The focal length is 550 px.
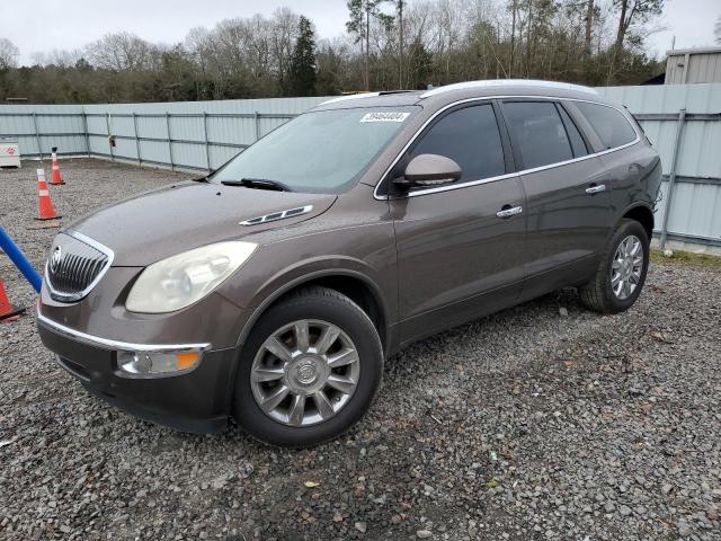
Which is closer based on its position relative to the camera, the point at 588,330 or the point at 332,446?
the point at 332,446

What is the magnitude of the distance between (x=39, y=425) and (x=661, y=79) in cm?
2651

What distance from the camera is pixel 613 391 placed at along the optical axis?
350 cm

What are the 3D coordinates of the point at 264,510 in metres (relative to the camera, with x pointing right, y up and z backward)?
(-0.43, -1.07, -2.46)

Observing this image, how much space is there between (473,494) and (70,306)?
6.88 ft

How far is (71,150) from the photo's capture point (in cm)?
2431

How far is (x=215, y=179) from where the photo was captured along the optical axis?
3.72 m

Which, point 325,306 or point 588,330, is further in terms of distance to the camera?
point 588,330

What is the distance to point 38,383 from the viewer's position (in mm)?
3635

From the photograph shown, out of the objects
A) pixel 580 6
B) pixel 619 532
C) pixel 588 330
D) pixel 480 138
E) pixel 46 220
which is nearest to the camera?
pixel 619 532

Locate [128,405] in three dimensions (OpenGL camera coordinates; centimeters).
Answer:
(-107, -62, -254)

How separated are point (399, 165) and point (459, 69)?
36756 mm

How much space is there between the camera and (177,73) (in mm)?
48812

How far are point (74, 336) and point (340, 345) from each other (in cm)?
126

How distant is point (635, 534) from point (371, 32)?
5124 centimetres

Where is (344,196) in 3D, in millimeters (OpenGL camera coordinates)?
(-88, 399, -2973)

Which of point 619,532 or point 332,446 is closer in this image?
point 619,532

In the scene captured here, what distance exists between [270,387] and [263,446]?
396mm

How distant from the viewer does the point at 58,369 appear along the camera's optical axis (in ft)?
12.6

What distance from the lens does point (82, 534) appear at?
232 centimetres

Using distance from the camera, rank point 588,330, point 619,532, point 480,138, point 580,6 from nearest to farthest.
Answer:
point 619,532, point 480,138, point 588,330, point 580,6

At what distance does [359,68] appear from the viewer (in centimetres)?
4962

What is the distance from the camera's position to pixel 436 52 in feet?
136
